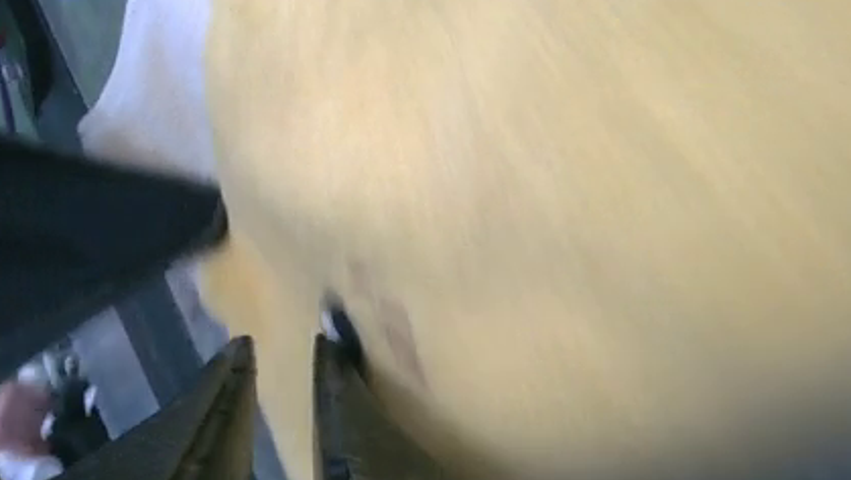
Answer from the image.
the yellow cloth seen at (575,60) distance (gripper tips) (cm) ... 8
